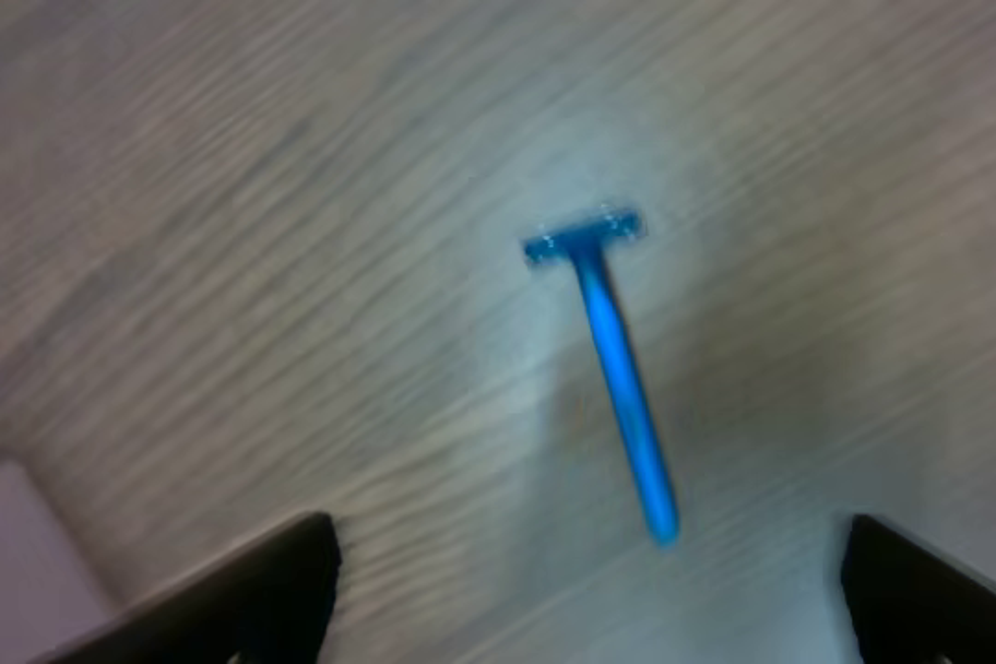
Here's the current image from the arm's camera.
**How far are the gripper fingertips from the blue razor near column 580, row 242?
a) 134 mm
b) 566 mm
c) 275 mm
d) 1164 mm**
a)

